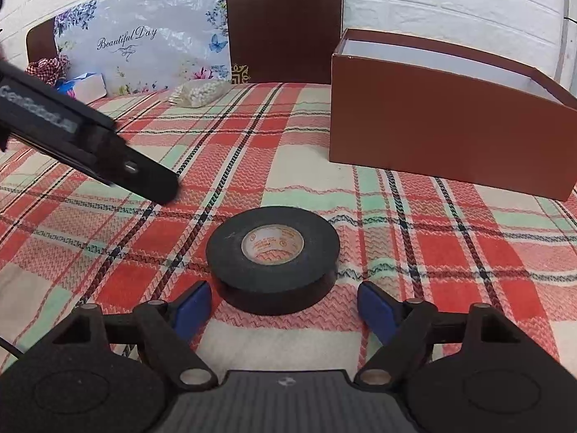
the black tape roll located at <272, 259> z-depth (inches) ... 6.3
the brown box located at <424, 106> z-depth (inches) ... 9.2
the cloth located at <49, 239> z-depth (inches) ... 8.0
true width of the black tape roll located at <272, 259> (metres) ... 0.067
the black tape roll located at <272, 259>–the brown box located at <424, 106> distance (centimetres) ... 18.4
